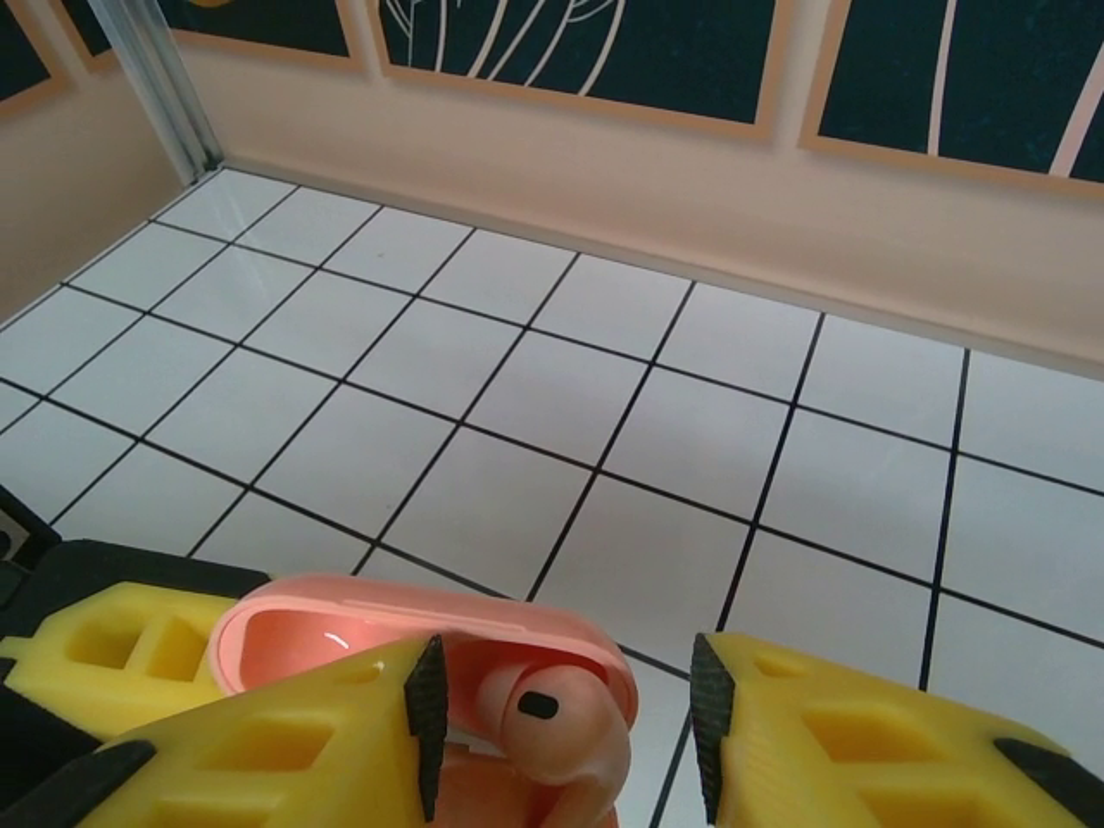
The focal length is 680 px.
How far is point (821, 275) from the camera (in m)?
0.53
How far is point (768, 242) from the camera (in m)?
0.53
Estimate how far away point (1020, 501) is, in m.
0.40
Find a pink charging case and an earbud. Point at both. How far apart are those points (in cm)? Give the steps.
Pink charging case: at (301, 621), depth ~ 9.8 cm
Earbud: at (554, 720), depth ~ 9.2 cm
Gap in the image plane ~ 3.8 cm
Depth gap = 9.8 - 9.2 = 0.6 cm
Straight-line distance = sqrt(gap in the image plane**2 + depth gap**2) = sqrt(3.8**2 + 0.6**2) = 3.8 cm
